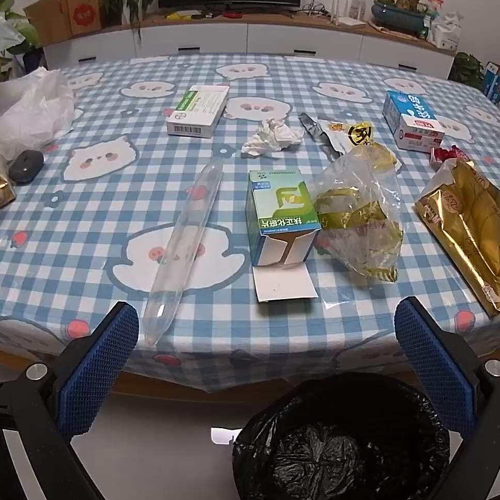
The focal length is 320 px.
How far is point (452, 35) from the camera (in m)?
1.297
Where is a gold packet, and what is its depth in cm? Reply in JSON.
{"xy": [470, 217], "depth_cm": 29.7}
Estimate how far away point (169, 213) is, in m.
0.313
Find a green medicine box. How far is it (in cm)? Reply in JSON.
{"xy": [281, 217], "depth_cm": 25.3}
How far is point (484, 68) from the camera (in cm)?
164.7
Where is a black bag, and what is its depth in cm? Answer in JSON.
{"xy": [339, 465], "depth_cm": 48.9}
